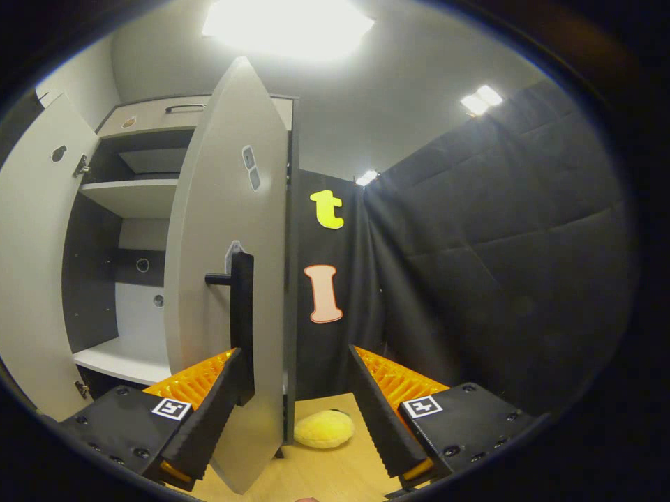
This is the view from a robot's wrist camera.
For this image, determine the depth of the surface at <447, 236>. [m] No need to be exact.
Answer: 0.81 meters
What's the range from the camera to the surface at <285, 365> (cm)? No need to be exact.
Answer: 33 centimeters
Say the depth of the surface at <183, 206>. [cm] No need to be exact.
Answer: 13 centimeters
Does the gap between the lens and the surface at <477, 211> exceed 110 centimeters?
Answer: no
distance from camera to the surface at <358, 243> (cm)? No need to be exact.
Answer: 118 centimeters
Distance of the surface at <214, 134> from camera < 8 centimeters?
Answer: no
